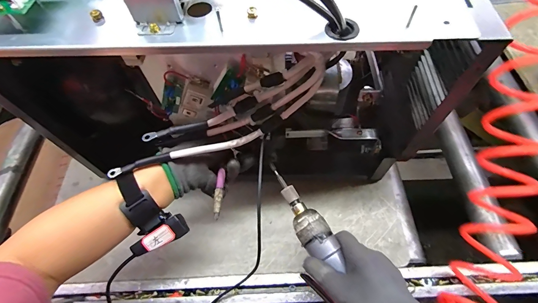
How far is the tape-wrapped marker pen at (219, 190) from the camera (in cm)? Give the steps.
Edges: (223, 168), (215, 219)
Real size across the view ≈ 6.8 cm
Size in the image = √((223 − 215)² + (219 − 168)²) = 52 px
Focal length ≈ 280 px
Depth = focal length × real size / size in the image = 280 × 6.8 / 52 = 36.6 cm
